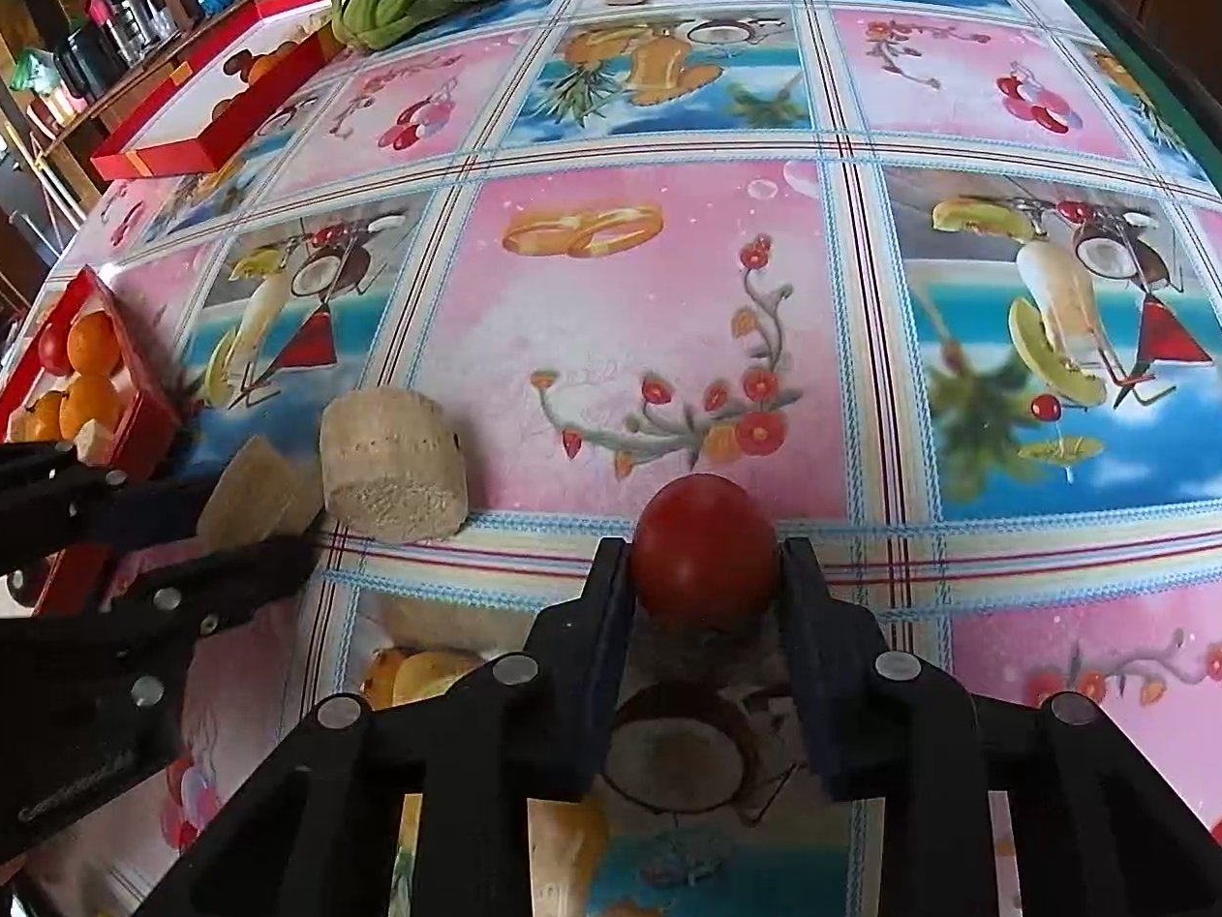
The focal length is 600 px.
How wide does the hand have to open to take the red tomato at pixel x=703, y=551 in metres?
0.027 meters
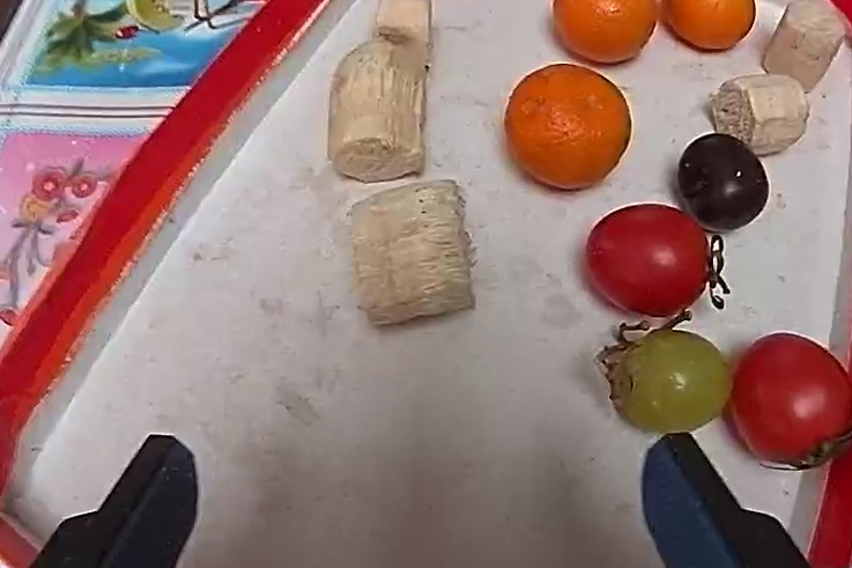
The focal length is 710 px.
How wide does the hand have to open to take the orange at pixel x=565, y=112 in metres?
0.035 meters
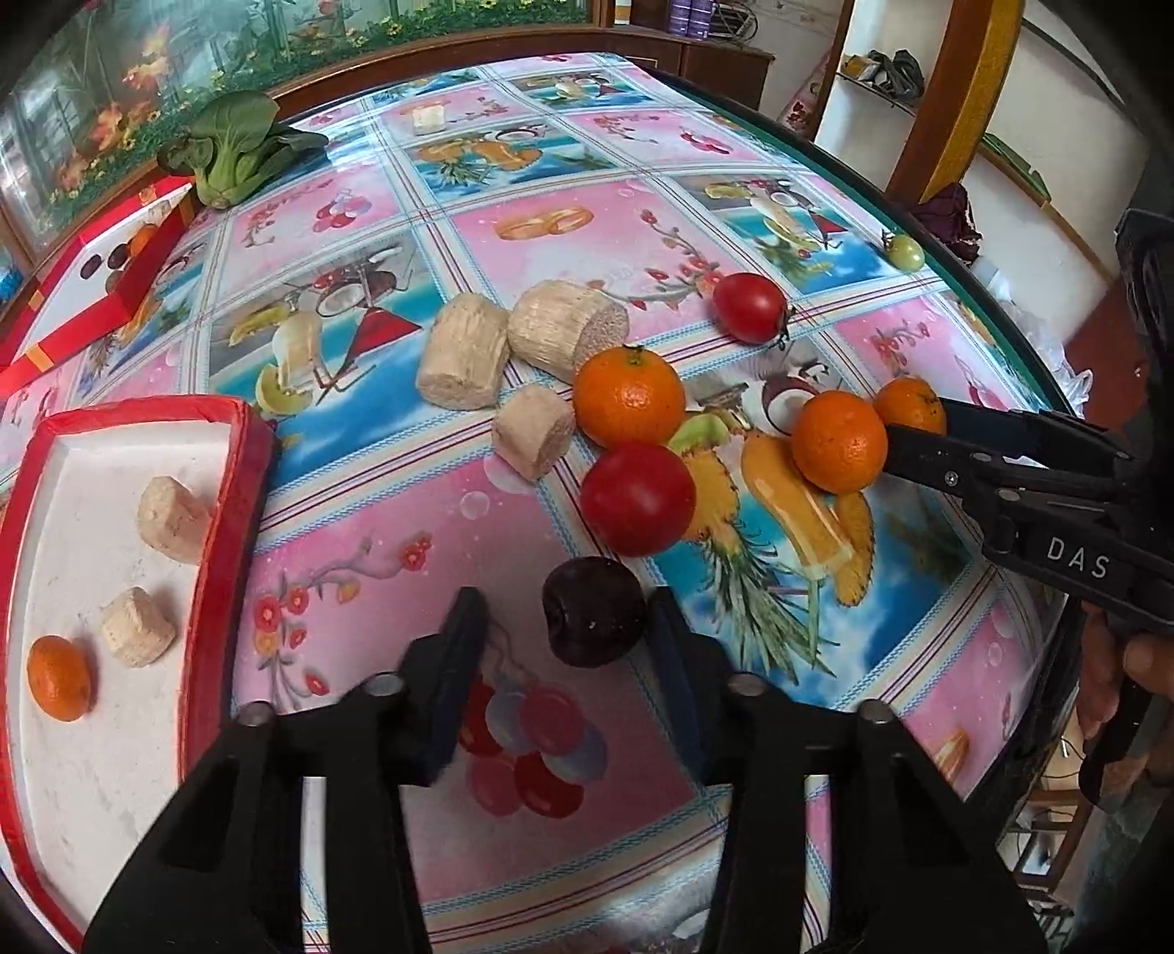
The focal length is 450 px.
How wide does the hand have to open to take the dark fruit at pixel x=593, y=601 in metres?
0.025 meters
